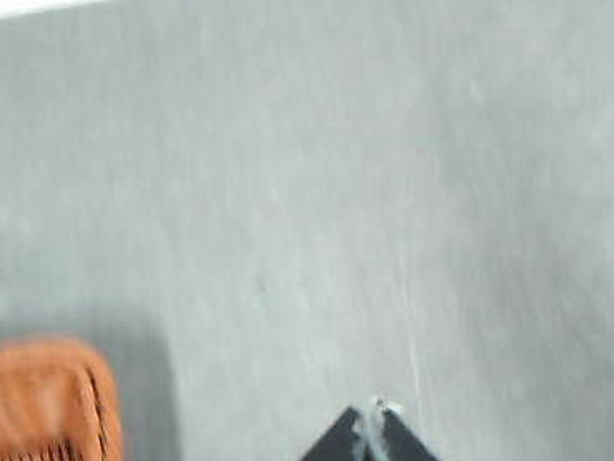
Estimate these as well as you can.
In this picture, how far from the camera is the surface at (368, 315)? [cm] 45.9
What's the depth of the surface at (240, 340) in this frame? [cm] 45.3
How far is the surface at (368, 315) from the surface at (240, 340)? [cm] 7.9
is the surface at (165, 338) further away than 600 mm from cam no
